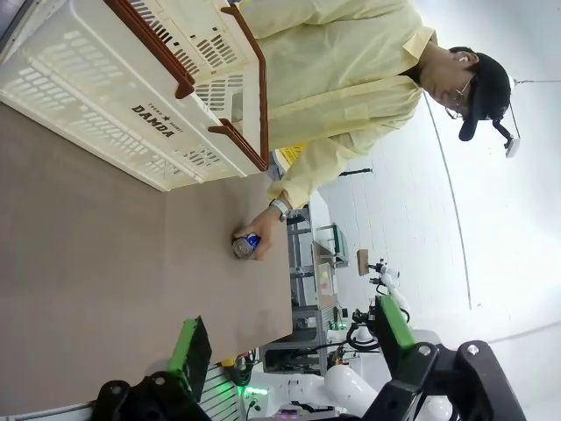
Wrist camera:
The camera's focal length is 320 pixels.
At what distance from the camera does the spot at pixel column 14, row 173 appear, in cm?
28.6 cm
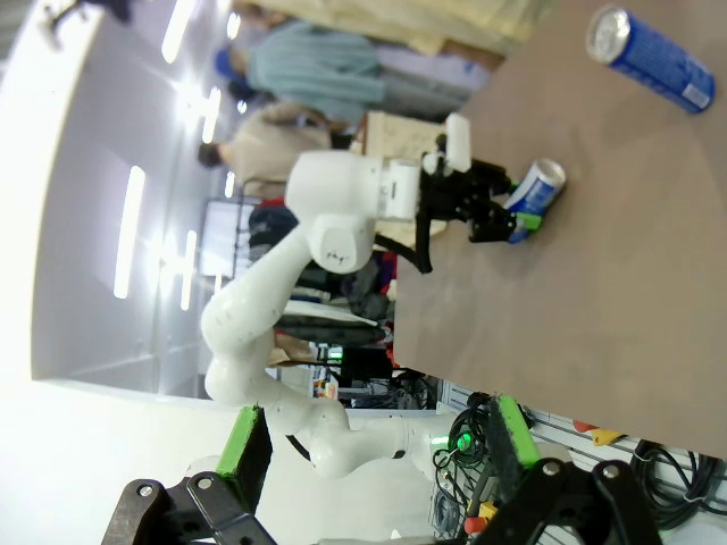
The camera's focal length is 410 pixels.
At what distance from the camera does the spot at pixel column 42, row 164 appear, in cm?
157.4 cm
